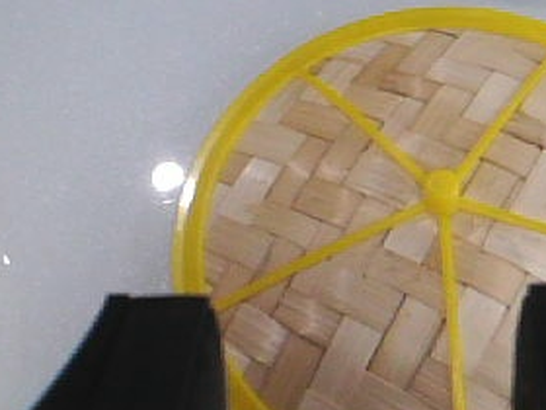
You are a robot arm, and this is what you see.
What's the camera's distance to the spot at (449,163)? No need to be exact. 0.37 m.
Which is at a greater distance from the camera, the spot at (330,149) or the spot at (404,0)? The spot at (404,0).
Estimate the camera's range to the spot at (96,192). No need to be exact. 0.44 m.
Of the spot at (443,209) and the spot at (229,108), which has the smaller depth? The spot at (443,209).
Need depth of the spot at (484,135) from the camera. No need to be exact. 0.38 m.
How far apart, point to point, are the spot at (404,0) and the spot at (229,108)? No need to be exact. 0.11 m.
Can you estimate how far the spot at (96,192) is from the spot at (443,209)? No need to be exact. 0.16 m.
